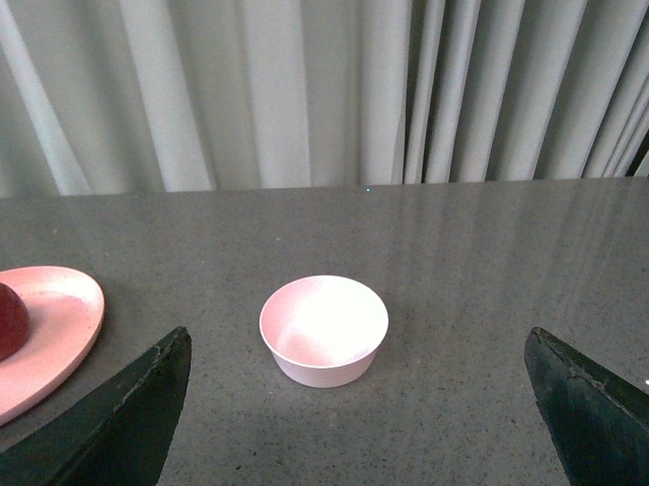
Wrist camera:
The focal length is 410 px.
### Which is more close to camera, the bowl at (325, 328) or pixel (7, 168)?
The bowl at (325, 328) is nearer.

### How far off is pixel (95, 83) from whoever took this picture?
Approximately 63.9 centimetres.

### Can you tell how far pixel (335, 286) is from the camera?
I'd estimate 44.0 centimetres.

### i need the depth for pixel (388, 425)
Roughly 33.8 centimetres from the viewpoint.

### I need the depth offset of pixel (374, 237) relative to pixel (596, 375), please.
51.7 centimetres farther.

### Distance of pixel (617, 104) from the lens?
Maybe 66.2 centimetres.

